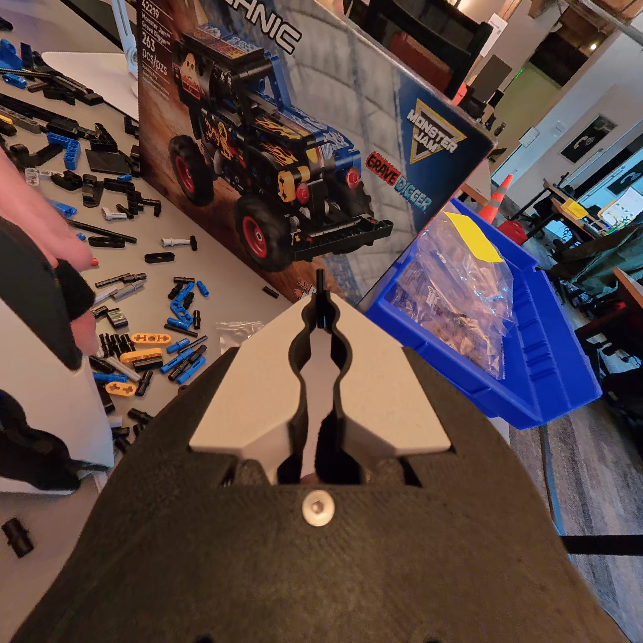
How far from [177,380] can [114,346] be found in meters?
0.046

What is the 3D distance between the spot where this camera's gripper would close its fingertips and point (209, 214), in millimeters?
183

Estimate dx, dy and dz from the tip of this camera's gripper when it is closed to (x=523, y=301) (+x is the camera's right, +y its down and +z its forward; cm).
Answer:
(29.5, -1.5, 24.3)

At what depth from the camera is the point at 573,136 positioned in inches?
195.07

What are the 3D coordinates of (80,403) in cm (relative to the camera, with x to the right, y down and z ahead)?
(-10.1, 3.4, 11.3)

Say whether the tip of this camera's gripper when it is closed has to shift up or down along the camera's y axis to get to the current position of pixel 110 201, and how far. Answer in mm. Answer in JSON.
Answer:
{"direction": "up", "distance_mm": 95}

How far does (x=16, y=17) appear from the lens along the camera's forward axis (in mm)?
347

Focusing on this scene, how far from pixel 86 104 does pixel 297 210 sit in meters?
0.313

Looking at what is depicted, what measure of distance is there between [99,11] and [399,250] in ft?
2.346

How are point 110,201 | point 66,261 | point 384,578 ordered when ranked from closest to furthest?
1. point 384,578
2. point 66,261
3. point 110,201

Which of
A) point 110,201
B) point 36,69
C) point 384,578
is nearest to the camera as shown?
point 384,578

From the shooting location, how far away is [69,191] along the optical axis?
0.235 meters

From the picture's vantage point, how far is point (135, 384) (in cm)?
17.3

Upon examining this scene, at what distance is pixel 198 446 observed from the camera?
0.209 ft

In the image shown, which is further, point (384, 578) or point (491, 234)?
point (491, 234)

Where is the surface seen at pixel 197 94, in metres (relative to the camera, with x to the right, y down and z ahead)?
(-0.096, -0.174, 0.207)

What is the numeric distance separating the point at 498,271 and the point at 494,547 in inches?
14.03

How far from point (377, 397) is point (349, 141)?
17.0cm

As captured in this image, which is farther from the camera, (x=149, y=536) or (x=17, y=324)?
(x=17, y=324)

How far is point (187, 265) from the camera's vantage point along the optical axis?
0.807 feet

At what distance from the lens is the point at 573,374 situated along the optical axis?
0.882ft

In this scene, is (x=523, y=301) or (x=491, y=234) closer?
(x=523, y=301)

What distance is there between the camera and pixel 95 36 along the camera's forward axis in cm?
41.4

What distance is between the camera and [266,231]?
0.797 ft

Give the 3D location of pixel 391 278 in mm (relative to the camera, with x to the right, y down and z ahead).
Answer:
(64, -39, 244)

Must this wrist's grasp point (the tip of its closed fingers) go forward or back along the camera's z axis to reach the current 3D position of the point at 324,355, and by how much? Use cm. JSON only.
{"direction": "forward", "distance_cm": 10.5}
